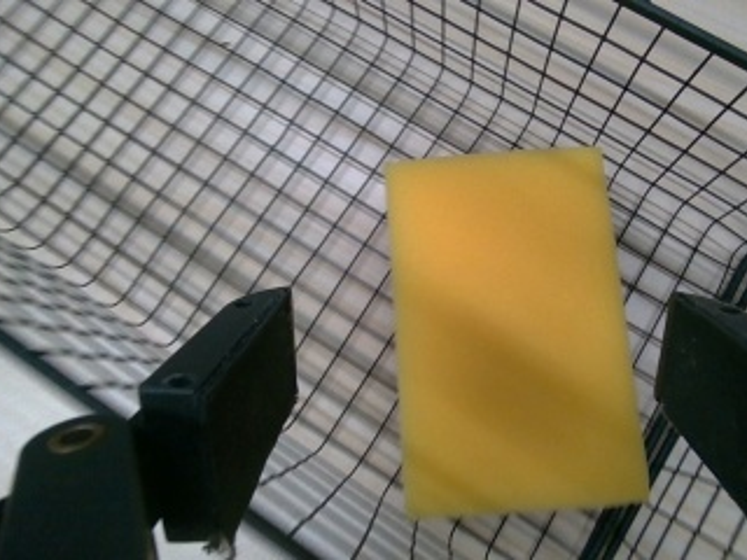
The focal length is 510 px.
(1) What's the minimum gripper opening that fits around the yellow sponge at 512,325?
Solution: 6.7 centimeters
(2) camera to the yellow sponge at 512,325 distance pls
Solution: 15.0 centimeters
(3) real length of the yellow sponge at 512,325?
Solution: 10.7 centimeters
